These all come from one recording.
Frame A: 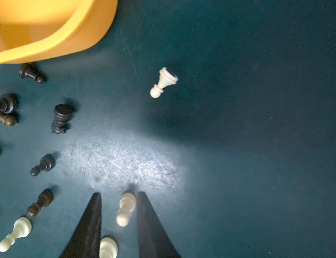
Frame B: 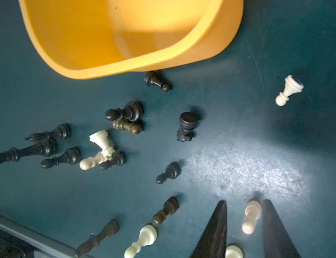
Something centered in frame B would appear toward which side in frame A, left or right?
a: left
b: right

a

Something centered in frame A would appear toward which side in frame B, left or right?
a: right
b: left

a

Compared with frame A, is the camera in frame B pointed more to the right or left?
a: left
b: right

a

